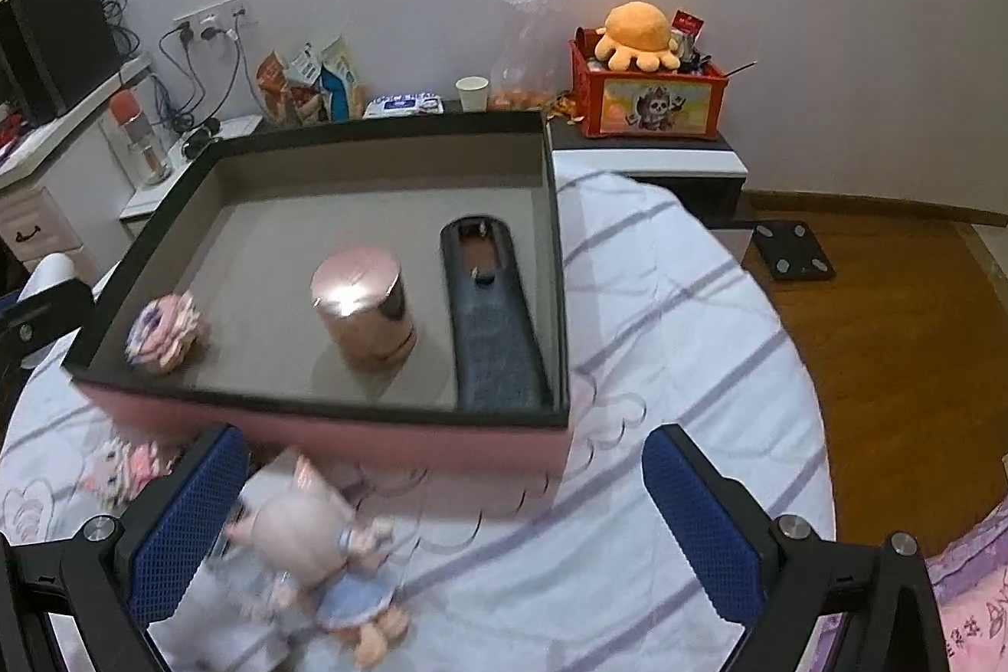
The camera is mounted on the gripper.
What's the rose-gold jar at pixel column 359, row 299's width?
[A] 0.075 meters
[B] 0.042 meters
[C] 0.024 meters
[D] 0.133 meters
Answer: [B] 0.042 meters
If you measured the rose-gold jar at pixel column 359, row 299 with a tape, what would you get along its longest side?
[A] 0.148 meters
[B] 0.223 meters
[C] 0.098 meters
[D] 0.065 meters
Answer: [D] 0.065 meters
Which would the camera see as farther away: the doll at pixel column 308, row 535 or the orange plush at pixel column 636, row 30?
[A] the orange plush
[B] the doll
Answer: [A] the orange plush
